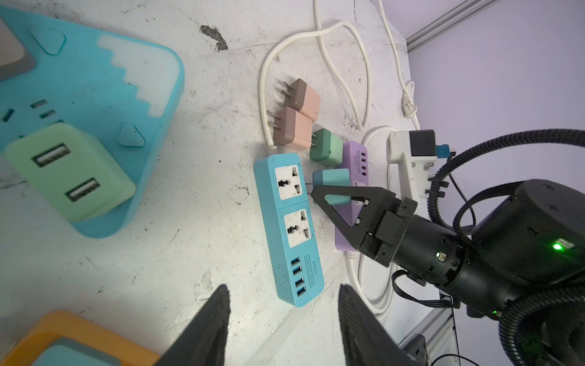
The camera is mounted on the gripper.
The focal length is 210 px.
With a horizontal ruler's zero at the left edge of the photo, which has the smaller reading, the pale green plug at <69, 171> or the blue power strip at <288, 228>?
[A] the pale green plug
[B] the blue power strip
A
Would the centre of the photo get closer to the pale green plug at <69, 171> if the pale green plug at <69, 171> were nudged slightly leftward?
[A] no
[B] yes
A
If this image were rotated a full 360 degrees, on which side of the blue socket block at <94, 79> would the purple power strip at <356, 155> be, right or left?
[A] left
[B] right
B
Is it false or true that the blue socket block at <94, 79> lies on the side of the blue power strip at <288, 228> opposite the left?
[A] true
[B] false
B
